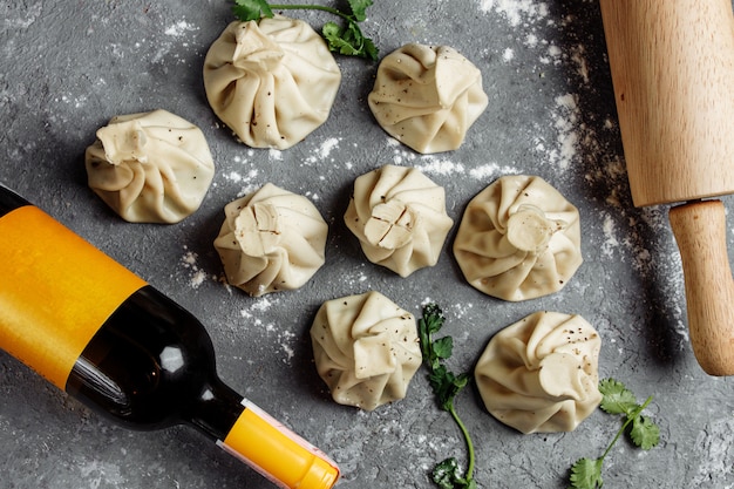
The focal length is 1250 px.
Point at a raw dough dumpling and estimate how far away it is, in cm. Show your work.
Position in the image: (271, 81)
Opposite edges: (208, 53), (331, 107)
Apparent size = sqrt((331 - 208)^2 + (107 - 53)^2) = 134 px
True size ≈ 7.6 cm
Distance = focal length * true size / apparent size = 1250 * 7.6 / 134 = 70.9 cm
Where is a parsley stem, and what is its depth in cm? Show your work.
Position in the image: (468, 441)
Opposite edges: (453, 402), (473, 477)
Apparent size = sqrt((473 - 453)^2 + (477 - 402)^2) = 78 px
True size ≈ 4.5 cm
Distance = focal length * true size / apparent size = 1250 * 4.5 / 78 = 72.1 cm
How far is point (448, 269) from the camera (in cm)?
73.5
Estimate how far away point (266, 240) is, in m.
0.673
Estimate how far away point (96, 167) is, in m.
0.697
